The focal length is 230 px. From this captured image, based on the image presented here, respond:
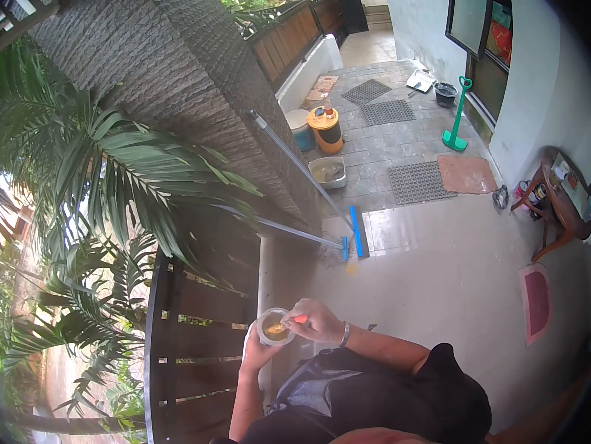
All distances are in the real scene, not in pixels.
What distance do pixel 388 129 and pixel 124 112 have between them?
220.5cm

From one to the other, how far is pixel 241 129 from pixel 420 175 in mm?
1582

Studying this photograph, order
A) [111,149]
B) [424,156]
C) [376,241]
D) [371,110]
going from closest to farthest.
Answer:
[111,149]
[376,241]
[424,156]
[371,110]

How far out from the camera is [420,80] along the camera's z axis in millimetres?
2250

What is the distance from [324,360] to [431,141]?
2139 millimetres

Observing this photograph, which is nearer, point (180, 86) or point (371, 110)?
point (180, 86)

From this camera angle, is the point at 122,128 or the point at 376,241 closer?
the point at 122,128

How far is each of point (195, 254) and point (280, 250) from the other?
806mm

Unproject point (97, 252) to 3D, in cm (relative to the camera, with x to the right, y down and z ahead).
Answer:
(-77.2, 12.3, 63.3)

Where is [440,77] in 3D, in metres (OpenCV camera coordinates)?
(2.019, -1.914, 2.122)

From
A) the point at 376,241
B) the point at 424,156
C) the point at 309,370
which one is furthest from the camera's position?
the point at 424,156

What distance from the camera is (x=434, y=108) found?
1947 mm

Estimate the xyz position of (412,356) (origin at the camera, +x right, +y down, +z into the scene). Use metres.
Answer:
(0.254, 0.279, 0.370)

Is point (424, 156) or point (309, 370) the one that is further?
point (424, 156)

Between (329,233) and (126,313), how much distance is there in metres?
1.641

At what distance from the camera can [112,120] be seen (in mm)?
432

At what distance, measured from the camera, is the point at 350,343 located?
407 millimetres

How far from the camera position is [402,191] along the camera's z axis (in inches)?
64.96

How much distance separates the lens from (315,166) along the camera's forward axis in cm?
188.9

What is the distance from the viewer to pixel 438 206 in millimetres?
1518

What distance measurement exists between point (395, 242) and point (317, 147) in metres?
1.188

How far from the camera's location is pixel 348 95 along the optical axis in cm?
242.1

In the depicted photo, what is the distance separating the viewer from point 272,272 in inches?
56.22
